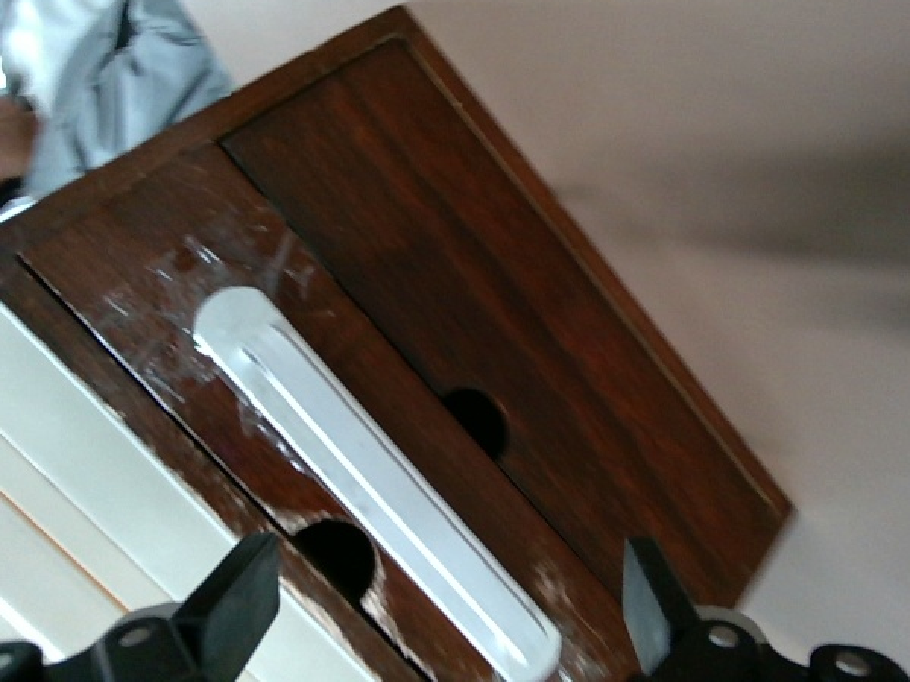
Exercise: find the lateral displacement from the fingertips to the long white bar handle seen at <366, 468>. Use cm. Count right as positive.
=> -3.7
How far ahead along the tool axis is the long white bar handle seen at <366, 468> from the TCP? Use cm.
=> 7.3
